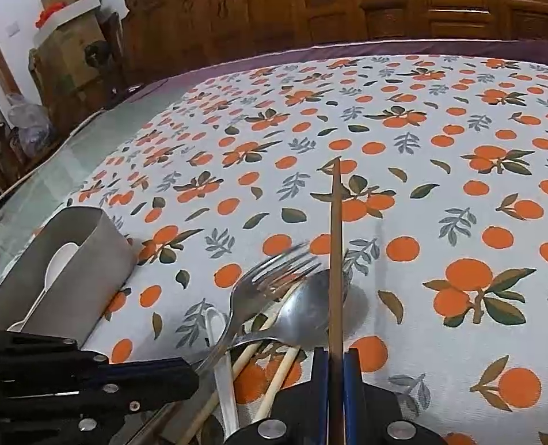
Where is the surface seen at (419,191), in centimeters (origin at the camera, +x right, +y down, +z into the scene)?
(10.5, -2.5, 24.5)

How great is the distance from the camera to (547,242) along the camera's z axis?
17.2 cm

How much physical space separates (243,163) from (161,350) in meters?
0.21

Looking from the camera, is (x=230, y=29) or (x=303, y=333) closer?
(x=303, y=333)

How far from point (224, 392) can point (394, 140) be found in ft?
0.83

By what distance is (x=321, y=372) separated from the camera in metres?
0.10

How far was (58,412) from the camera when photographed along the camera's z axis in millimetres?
103

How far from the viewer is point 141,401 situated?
14.0cm

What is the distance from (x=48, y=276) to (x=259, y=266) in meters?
0.23

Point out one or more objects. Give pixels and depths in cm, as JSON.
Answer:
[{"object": "tablecloth", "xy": [539, 242], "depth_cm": 17.4}, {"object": "single dark brown chopstick", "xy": [336, 288], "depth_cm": 13.7}]

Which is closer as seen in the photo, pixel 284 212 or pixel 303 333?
pixel 303 333

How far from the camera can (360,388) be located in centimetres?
9.0

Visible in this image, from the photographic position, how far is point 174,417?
0.17 meters

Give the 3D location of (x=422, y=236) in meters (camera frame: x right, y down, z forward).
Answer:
(0.094, 0.008, 0.211)

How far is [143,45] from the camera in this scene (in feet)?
5.68

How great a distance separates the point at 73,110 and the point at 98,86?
197 mm

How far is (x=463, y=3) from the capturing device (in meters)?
0.84
